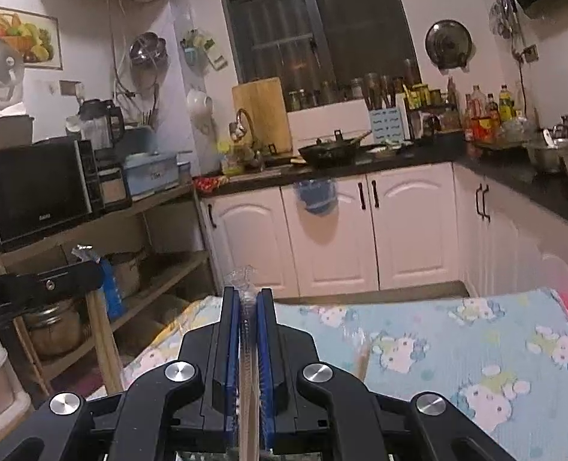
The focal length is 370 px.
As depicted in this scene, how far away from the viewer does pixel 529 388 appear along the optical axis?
0.37 meters

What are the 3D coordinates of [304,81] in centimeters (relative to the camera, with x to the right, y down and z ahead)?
(14.6, -94.7, 222.3)

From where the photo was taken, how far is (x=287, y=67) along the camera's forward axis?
224.6 centimetres

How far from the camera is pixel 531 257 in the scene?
0.78m

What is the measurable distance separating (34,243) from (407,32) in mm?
2196

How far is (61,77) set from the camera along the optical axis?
138.2 centimetres

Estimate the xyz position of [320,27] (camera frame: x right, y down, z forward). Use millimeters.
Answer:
(264, -1294, 2108)

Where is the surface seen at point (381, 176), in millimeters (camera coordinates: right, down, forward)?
(447, -241, 1621)

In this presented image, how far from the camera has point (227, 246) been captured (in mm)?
1882

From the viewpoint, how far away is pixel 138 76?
1.90m

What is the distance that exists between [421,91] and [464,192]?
796 millimetres

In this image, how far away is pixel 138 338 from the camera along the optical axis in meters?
1.40

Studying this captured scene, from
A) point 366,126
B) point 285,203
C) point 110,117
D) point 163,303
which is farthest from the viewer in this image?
point 366,126

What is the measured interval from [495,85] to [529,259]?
1493 mm

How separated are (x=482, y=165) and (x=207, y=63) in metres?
1.82

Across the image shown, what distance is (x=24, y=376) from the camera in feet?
2.69

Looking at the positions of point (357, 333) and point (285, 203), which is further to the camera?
point (285, 203)

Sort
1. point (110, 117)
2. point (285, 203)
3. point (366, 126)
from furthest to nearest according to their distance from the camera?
point (366, 126) > point (285, 203) > point (110, 117)

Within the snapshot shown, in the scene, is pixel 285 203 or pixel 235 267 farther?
pixel 235 267

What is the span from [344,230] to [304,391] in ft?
5.50

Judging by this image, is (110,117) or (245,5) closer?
(110,117)

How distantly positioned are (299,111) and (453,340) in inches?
74.47

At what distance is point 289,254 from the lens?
1.82m
